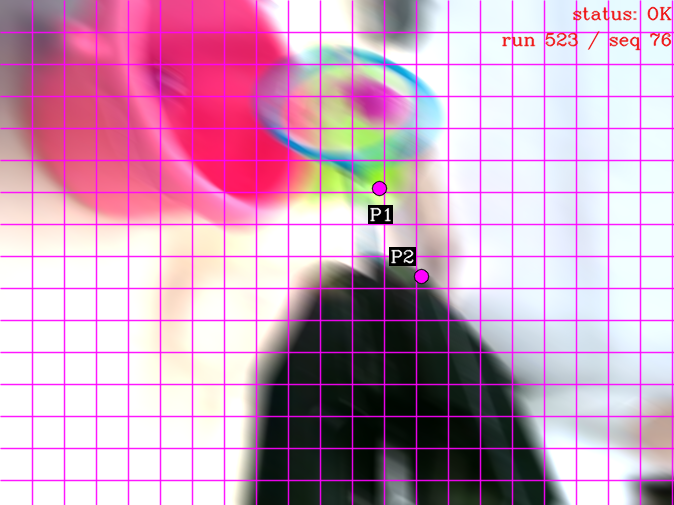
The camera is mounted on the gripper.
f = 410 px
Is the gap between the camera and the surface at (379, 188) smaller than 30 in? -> Yes
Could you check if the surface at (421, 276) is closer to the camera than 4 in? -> Yes
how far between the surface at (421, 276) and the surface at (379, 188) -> 10.1 in
